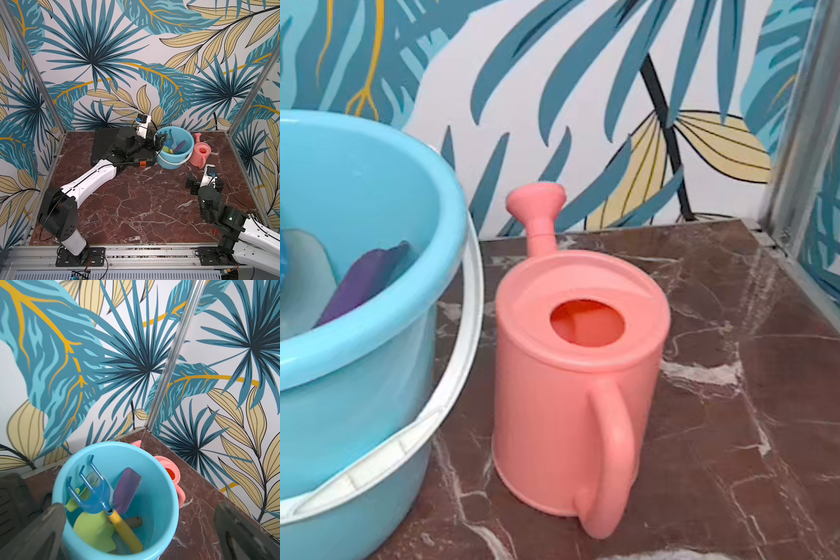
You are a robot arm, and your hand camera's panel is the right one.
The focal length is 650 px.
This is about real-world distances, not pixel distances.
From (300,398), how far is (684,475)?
0.267m

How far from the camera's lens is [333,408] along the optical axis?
10.12 inches

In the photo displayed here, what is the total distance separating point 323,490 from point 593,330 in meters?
0.168

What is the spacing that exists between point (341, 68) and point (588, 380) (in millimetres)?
360

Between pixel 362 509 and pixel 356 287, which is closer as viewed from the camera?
pixel 362 509

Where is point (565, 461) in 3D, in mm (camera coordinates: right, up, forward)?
(0, -95, 364)

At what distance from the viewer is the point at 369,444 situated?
288 mm

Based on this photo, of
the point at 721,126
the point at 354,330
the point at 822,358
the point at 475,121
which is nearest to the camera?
the point at 354,330

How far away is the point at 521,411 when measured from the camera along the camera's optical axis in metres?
0.359

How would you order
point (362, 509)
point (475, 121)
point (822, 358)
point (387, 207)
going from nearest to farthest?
point (362, 509)
point (387, 207)
point (822, 358)
point (475, 121)

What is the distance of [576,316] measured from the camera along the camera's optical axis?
36.9 centimetres

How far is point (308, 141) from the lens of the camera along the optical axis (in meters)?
0.373

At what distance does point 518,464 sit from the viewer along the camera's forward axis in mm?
384

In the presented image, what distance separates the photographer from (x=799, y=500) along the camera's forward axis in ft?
1.379

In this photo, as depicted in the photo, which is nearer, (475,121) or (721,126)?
(475,121)

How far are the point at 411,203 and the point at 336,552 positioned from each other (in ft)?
0.578

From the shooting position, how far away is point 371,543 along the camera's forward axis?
0.338 meters

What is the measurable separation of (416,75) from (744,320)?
33.8cm

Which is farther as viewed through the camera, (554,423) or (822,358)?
(822,358)

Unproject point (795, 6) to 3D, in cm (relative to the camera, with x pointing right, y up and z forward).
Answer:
(20.5, 22.6, 61.8)

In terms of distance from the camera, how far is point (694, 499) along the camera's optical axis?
413 millimetres

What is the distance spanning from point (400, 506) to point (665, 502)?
6.44 inches

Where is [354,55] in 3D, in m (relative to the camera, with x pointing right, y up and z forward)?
(-0.175, 0.175, 0.535)
